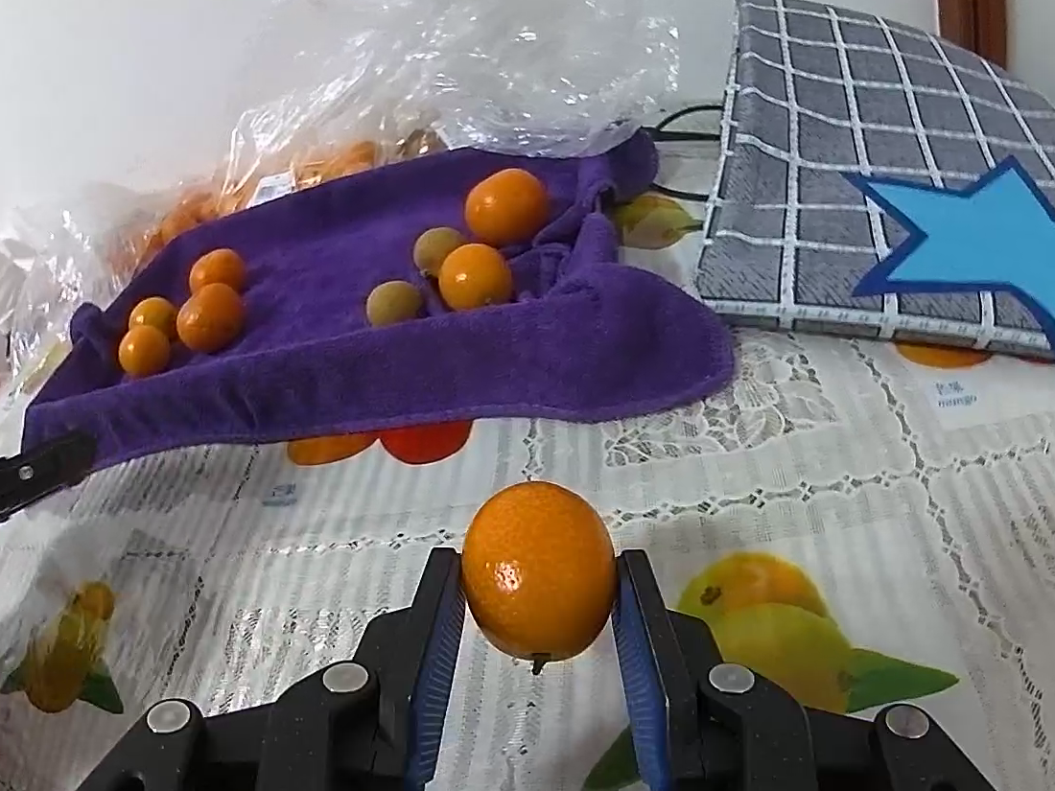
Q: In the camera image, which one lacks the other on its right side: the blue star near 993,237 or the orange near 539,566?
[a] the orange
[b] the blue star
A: [b]
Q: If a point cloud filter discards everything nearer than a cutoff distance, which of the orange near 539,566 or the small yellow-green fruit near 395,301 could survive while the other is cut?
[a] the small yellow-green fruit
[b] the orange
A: [a]
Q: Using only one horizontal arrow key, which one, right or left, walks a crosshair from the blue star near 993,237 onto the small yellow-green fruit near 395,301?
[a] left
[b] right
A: [a]
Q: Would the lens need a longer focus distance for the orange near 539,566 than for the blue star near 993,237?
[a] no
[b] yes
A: [a]
